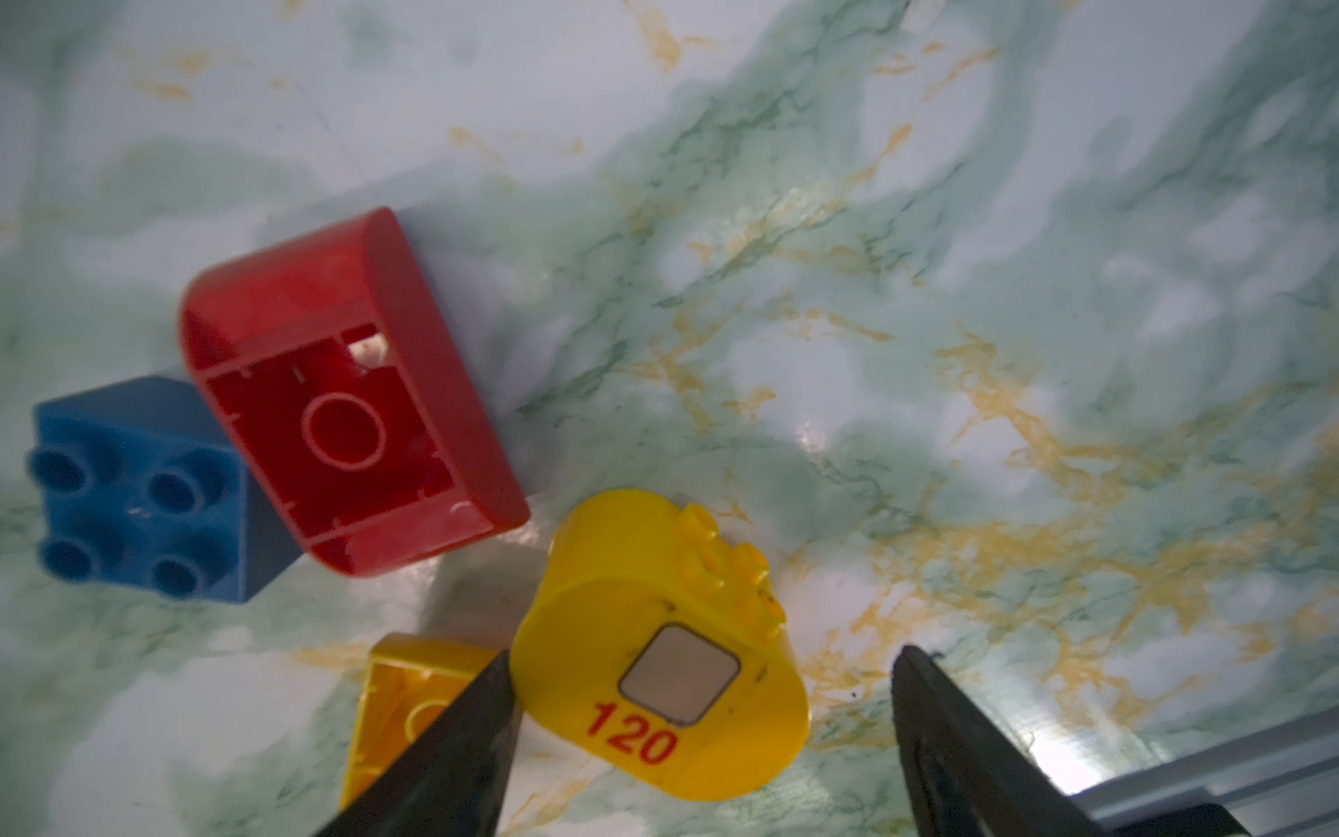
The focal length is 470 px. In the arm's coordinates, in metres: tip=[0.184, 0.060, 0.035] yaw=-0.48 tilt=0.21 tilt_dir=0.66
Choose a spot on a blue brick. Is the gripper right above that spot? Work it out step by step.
Blue brick: at (160, 513)
Going straight down, the gripper lands at: (700, 674)
Error right in the image ≈ -0.091 m
Error up in the image ≈ 0.037 m
Image right, in the arm's axes = (cos(yaw), sin(yaw)) = (cos(-0.48), sin(-0.48)) = (0.887, -0.462)
Image up, in the arm's axes = (-sin(yaw), cos(yaw)) = (0.462, 0.887)
Move = error right * image right + error up * image up = -0.091 * (0.887, -0.462) + 0.037 * (0.462, 0.887) = (-0.064, 0.075) m
New position = tip + move = (0.184, 0.060) + (-0.064, 0.075) = (0.120, 0.135) m
Length of the move = sqrt((-0.064)^2 + 0.075^2) = 0.099 m
Lined up (within 0.02 m)? 0.099 >= 0.02, so no
